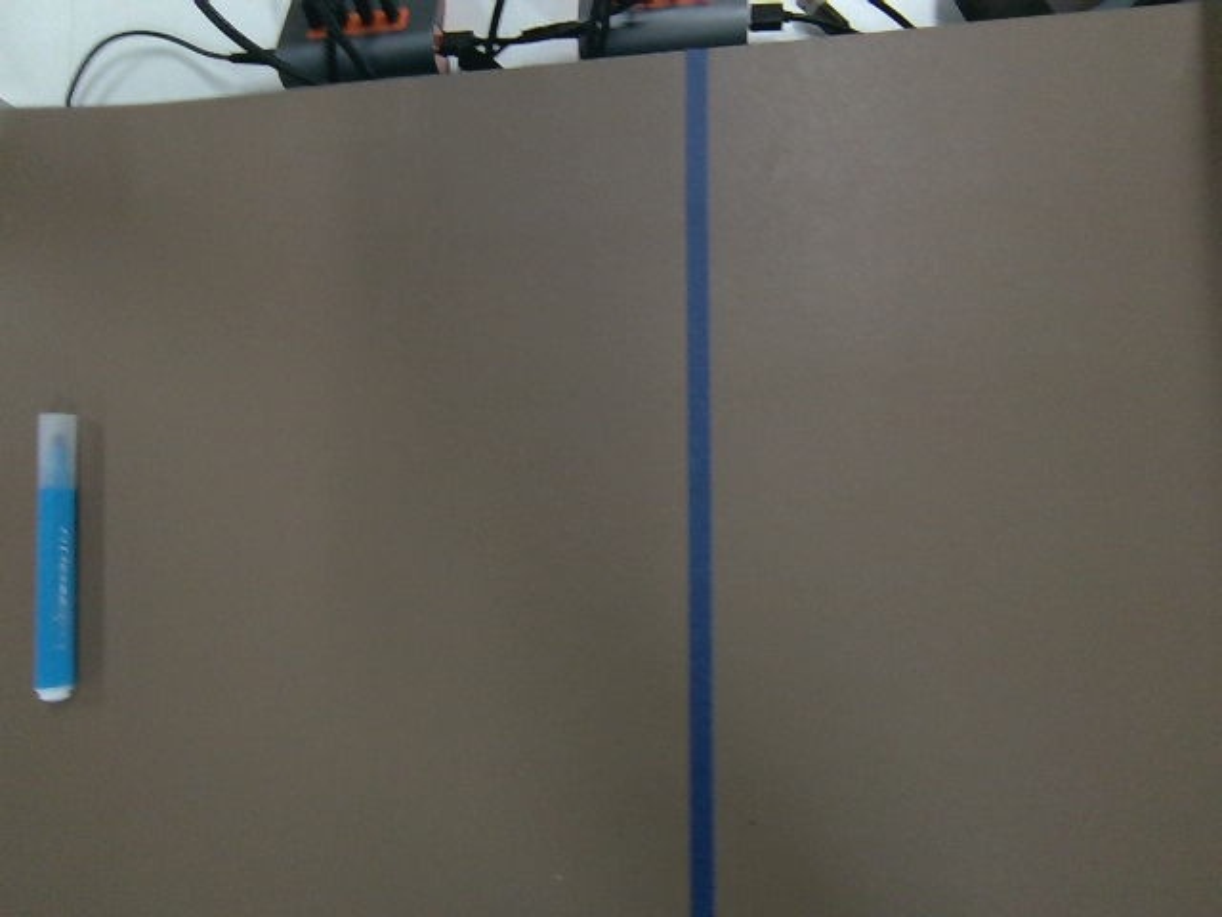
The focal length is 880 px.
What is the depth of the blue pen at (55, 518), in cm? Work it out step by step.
Real size ≈ 13.1 cm
Opposite edges: (54, 702), (57, 415)
Size in the image = √((57 − 54)² + (702 − 415)²) = 287 px
Depth = focal length × real size / size in the image = 880 × 13.1 / 287 = 40.2 cm
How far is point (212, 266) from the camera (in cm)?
42.0
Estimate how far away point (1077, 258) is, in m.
0.375
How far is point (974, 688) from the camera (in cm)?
36.5
